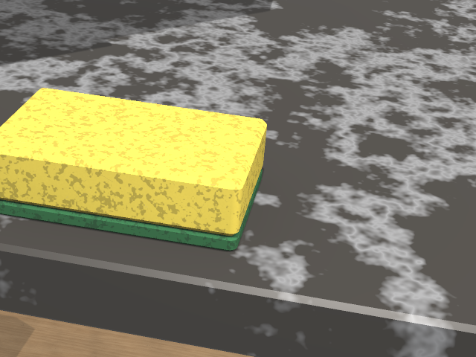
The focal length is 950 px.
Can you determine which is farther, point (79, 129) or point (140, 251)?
point (79, 129)

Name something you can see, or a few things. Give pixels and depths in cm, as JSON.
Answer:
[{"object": "sponge", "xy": [132, 167], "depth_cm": 35.0}]

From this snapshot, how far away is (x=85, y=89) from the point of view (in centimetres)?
48.9

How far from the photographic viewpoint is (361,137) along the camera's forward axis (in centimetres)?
46.3

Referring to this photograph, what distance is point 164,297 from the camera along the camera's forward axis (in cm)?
34.3

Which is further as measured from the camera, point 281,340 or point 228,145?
point 228,145

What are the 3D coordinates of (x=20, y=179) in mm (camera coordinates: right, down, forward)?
(-82, 0, 358)

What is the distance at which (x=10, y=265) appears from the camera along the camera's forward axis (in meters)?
0.350

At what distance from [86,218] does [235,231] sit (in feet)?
0.188

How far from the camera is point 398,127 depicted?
478 mm

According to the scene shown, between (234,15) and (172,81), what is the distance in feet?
0.438

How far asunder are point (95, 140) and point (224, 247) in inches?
2.58

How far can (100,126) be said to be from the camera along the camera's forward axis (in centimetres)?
38.0

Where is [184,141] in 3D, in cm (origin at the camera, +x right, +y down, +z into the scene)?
(-2.1, -1.4, 37.3)

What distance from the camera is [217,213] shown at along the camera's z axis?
350mm

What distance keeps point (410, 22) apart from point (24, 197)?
36.3 centimetres

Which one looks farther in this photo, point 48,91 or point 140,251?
point 48,91

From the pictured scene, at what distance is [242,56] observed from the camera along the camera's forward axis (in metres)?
0.555
